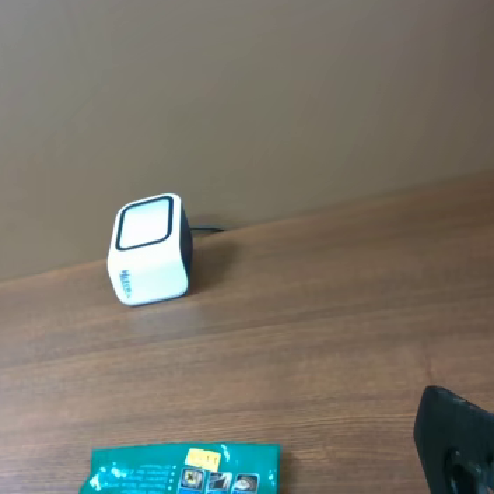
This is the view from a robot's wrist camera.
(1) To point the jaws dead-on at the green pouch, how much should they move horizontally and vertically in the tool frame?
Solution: left: 1.4 cm and down: 17.7 cm
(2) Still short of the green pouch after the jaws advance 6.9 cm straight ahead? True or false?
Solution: true
